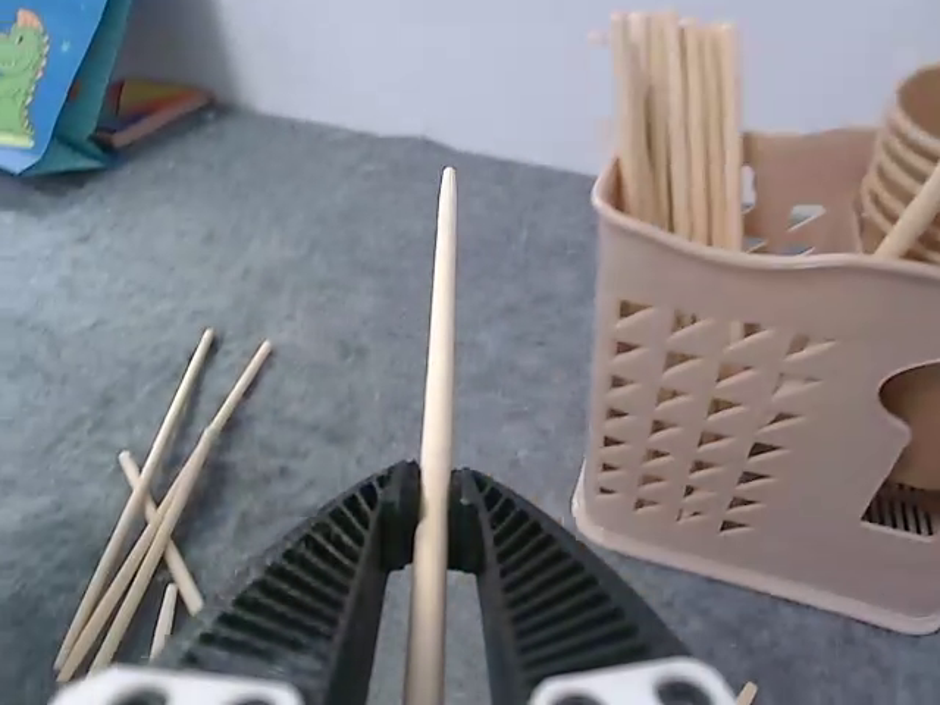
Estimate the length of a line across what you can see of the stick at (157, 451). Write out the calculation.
Actual size ~ 18.5 cm
Endpoints: (60, 666), (212, 331)
Apparent size = sqrt((212 - 60)**2 + (666 - 331)**2) = 368 px
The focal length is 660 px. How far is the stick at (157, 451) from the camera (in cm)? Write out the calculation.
Depth = focal length * actual size / apparent size = 660 * 18.5 / 368 = 33.2 cm
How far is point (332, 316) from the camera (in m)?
0.398
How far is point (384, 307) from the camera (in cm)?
40.2
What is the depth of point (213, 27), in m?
0.582
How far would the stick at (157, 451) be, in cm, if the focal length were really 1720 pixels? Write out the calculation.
Depth = focal length * actual size / apparent size = 1720 * 18.5 / 368 = 86.5 cm
